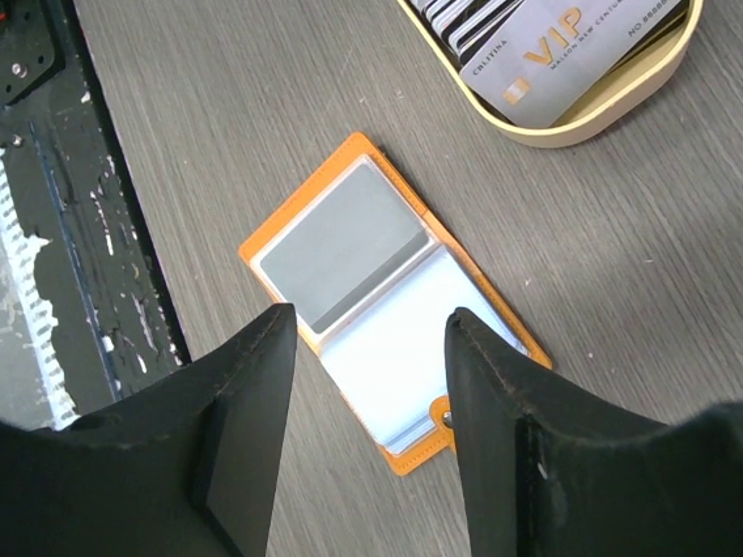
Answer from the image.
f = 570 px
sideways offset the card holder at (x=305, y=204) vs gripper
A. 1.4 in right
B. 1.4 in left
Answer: B
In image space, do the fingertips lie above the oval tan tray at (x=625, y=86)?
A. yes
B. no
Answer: B
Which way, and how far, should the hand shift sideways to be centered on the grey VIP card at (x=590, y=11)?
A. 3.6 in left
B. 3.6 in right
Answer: B
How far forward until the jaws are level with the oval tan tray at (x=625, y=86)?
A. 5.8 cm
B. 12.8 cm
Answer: B
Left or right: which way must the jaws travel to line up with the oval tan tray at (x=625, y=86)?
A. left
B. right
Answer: B
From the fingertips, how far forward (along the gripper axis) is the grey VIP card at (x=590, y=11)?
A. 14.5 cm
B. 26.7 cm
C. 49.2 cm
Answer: A
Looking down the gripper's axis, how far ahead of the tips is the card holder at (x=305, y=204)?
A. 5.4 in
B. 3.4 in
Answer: A
